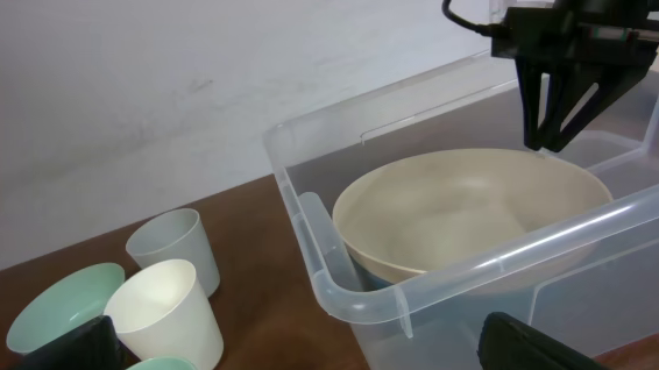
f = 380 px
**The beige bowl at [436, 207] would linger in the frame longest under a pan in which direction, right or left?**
Right

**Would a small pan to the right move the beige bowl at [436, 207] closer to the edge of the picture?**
No

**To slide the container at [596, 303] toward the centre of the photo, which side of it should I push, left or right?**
Right

